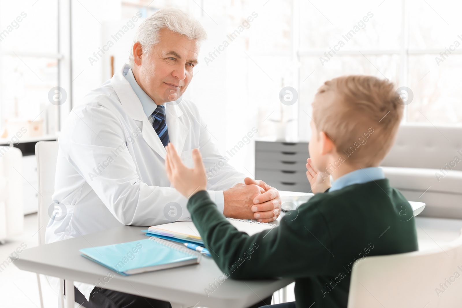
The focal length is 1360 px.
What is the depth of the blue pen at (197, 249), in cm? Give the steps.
Edges: (183, 243), (211, 256)
True size across the view: about 6.5 cm
Size in pixels = sqrt((211 - 183)^2 + (256 - 243)^2) = 31 px
Distance = focal length * true size / size in pixels = 1360 * 6.5 / 31 = 285.2 cm
